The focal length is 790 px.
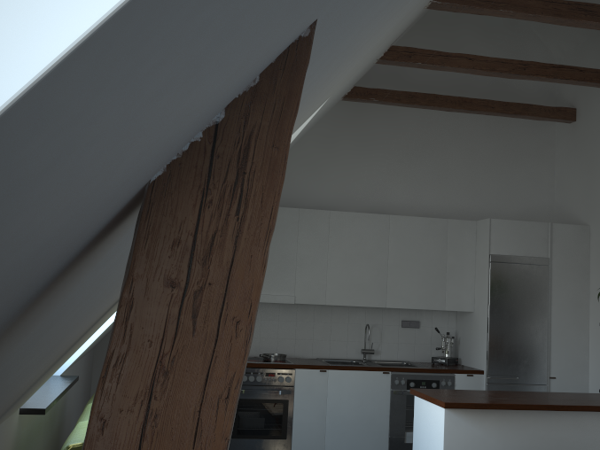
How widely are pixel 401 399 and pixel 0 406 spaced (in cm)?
548

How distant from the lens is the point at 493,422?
5.00 metres

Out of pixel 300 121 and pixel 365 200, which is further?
pixel 365 200

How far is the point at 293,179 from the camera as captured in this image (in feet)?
26.3

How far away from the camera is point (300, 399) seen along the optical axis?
23.3 feet

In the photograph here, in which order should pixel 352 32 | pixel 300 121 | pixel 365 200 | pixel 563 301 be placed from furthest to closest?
1. pixel 365 200
2. pixel 563 301
3. pixel 300 121
4. pixel 352 32

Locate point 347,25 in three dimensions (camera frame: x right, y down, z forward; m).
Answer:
(0.08, -0.35, 1.35)

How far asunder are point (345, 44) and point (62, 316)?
0.82 meters

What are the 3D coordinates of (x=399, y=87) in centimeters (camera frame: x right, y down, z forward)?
(105, -146, 827)

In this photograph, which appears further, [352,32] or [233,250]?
[352,32]

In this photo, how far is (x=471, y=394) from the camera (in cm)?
540

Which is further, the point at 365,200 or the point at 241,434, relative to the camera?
the point at 365,200

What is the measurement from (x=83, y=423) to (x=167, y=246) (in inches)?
143

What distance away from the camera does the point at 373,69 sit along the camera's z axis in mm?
8240

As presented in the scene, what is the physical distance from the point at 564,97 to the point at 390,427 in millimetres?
3989

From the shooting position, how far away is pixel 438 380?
7310 millimetres

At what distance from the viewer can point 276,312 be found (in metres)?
7.87

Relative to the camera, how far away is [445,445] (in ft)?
16.2

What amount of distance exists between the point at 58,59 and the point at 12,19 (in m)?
0.02

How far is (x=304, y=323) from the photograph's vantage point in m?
7.91

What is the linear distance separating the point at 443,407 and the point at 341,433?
2392mm

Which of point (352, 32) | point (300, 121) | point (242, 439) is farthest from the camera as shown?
point (242, 439)

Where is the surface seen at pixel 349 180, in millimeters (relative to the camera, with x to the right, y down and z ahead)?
(514, -463, 8103)
